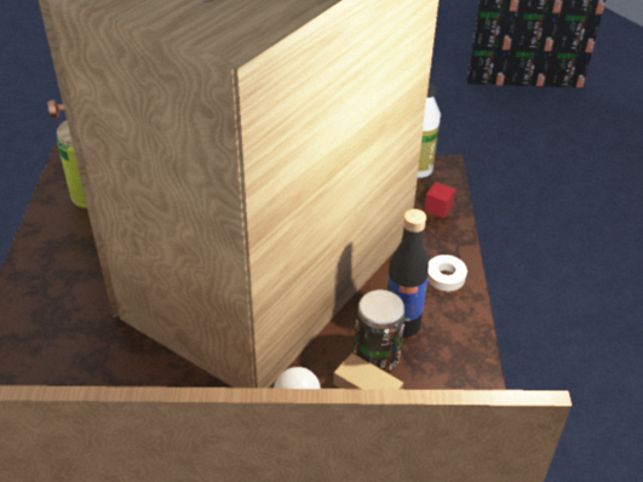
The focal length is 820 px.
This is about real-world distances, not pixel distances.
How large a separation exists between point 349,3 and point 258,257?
0.329 m

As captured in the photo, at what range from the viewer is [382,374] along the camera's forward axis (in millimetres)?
1206

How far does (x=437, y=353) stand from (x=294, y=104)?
512 mm

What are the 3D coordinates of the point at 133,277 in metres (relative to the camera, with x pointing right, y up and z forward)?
(-0.273, -0.054, 1.211)

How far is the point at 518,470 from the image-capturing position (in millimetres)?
1032

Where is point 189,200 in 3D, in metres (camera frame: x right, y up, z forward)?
(-0.161, 0.050, 1.008)

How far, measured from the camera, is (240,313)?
3.577 ft

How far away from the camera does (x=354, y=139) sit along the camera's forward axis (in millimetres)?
1120

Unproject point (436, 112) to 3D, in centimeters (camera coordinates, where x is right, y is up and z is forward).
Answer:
(21.4, 24.0, 150.7)

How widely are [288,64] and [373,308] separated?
0.421 metres

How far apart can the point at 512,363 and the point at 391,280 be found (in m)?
1.259

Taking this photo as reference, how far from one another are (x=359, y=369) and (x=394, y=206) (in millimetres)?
291

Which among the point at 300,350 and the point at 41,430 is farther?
the point at 300,350

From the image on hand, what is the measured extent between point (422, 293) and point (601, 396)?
4.184 feet

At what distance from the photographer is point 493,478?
1046 millimetres

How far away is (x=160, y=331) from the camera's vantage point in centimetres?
126.0

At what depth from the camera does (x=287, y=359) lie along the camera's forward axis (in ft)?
4.070

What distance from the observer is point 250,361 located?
115.0 cm

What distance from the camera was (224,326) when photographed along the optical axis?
1.135 meters
